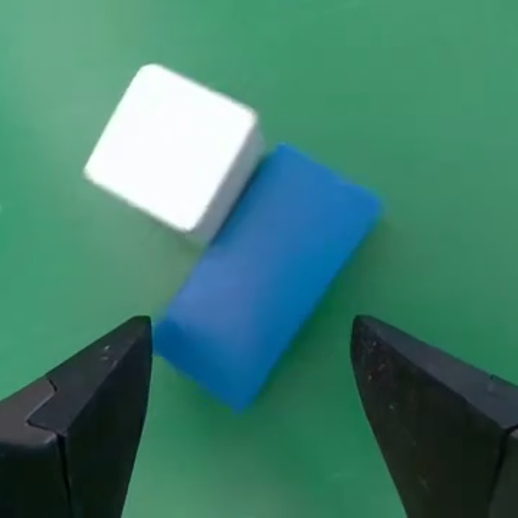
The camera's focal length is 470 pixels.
- Which side of the photo is the washed-out cube at (x=174, y=147) not on, left or right?
- right
- Project the centers of the washed-out cube at (x=174, y=147) and the blue bar onto the image's horizontal axis. Which end of the resulting interval, right or left, comes from the washed-out cube at (x=174, y=147)?
- left
- Rotating the picture 90 degrees counterclockwise, which would sit farther right, the washed-out cube at (x=174, y=147) or the blue bar?
- the blue bar
